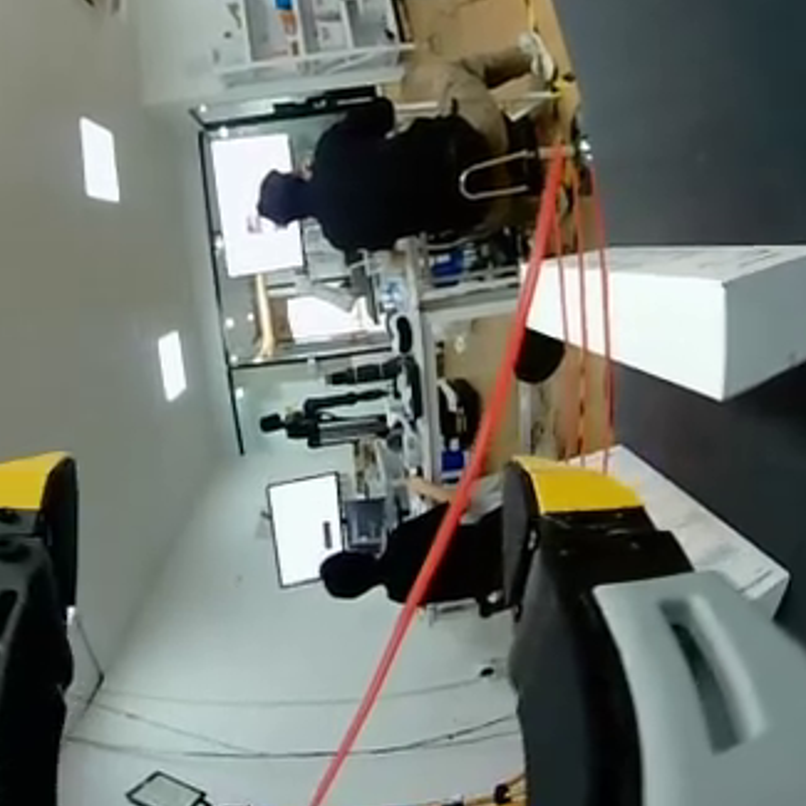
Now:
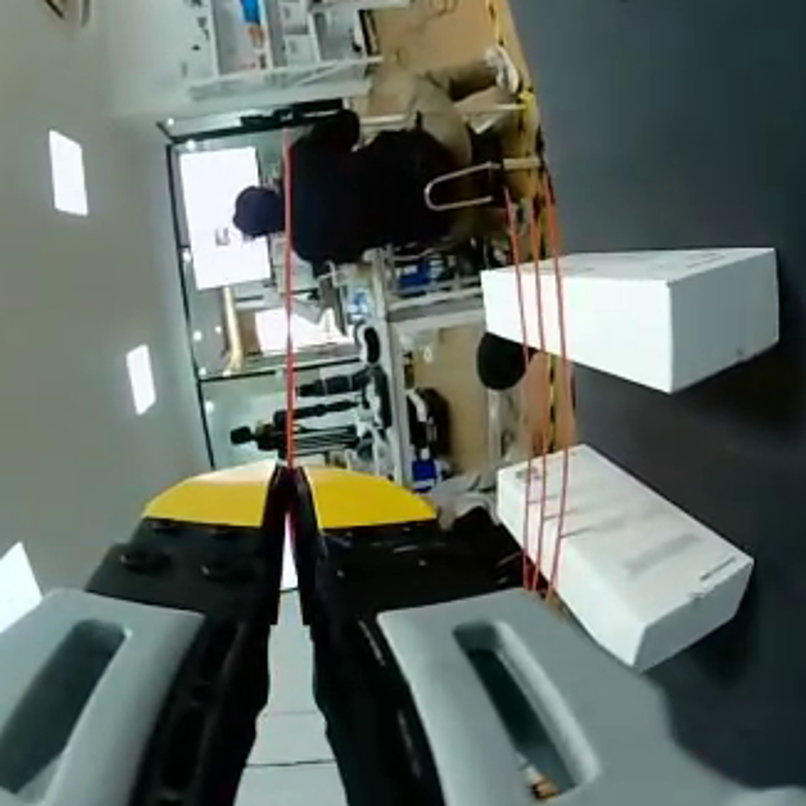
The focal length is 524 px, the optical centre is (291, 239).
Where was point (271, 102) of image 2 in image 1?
[304, 89]
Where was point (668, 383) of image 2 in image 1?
[720, 390]
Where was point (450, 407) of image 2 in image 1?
[480, 398]
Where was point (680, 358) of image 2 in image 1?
[733, 363]
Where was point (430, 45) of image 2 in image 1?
[463, 32]
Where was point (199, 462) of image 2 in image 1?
[228, 449]
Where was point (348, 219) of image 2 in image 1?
[381, 206]
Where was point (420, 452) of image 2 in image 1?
[449, 443]
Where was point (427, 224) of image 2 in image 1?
[461, 212]
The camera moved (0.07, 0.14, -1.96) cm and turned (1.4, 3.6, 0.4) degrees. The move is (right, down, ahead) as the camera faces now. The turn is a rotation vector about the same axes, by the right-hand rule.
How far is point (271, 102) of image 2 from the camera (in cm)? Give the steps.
Same point in image 1: (304, 89)
Lens distortion: small
Without the rotation = (304, 89) rotated by (-1.4, -3.6, -0.4) degrees = (270, 103)
Shift in x = 270 - 271 = -1 px, too small to triangulate
Estimated depth: about 504.6 cm
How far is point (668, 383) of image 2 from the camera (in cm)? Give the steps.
Same point in image 1: (720, 390)
Lens distortion: too large to triangulate
Estimated depth: about 21.7 cm
